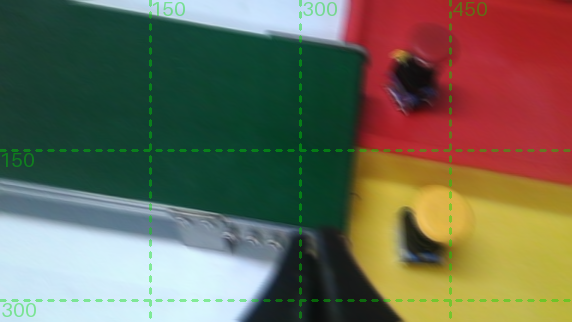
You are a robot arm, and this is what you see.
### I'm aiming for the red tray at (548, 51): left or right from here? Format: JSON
{"answer": "right"}

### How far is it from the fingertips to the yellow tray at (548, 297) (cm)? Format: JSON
{"answer_cm": 31.1}

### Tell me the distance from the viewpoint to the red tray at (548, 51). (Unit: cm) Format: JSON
{"answer_cm": 48.0}

